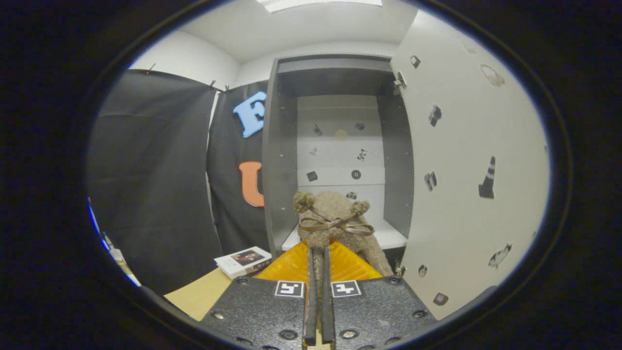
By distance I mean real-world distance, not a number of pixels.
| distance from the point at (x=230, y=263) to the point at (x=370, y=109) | 973 mm |
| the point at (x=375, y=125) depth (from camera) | 585 mm |
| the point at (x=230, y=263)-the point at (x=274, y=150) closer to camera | The point at (x=274, y=150) |
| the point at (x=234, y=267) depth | 470 mm |
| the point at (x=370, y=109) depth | 586 mm |
